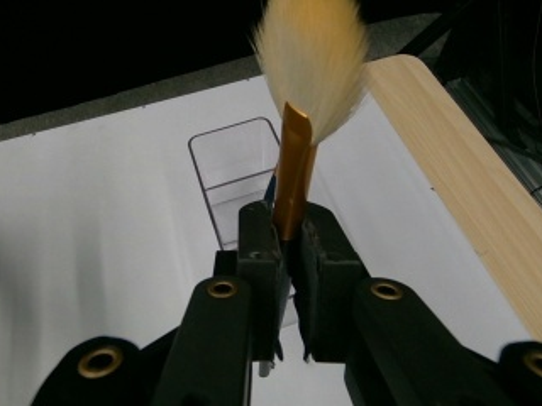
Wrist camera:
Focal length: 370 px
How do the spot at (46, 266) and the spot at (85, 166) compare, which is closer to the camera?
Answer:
the spot at (46, 266)
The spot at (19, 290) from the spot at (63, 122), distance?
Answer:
roughly 104.0 cm
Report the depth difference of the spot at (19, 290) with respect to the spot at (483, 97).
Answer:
roughly -103.8 cm
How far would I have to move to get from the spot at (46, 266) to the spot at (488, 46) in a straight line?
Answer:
roughly 140.9 cm
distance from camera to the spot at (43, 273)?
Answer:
roughly 31.3 cm
